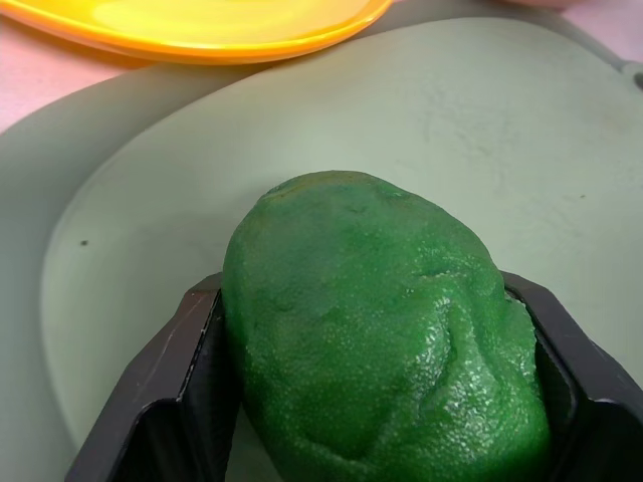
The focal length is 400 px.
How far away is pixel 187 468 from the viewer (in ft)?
0.21

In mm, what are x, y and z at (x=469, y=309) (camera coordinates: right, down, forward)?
(24, 11, 63)

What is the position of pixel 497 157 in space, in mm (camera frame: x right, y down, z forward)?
(75, -37, 166)

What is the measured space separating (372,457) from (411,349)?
16 mm

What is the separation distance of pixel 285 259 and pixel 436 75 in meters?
0.15

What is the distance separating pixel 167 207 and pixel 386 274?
76 millimetres

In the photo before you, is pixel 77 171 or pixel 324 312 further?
pixel 77 171

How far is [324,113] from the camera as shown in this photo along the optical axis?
151 mm

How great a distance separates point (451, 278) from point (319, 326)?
2.3cm

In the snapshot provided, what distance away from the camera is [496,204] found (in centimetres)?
15.2

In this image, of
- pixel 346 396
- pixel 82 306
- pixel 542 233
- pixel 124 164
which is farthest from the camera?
pixel 542 233

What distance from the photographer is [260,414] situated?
0.07 meters

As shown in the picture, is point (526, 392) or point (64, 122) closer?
point (526, 392)

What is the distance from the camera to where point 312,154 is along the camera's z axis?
0.457ft

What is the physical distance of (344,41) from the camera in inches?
7.00

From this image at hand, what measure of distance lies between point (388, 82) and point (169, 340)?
147 mm

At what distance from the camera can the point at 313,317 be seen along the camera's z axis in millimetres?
62

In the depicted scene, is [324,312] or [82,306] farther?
[82,306]

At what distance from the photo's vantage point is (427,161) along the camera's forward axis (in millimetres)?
154

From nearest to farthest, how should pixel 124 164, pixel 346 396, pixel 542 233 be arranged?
1. pixel 346 396
2. pixel 124 164
3. pixel 542 233

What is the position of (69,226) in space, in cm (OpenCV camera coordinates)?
(-6.8, -0.5, 10.5)

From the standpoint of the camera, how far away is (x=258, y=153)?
0.13 metres
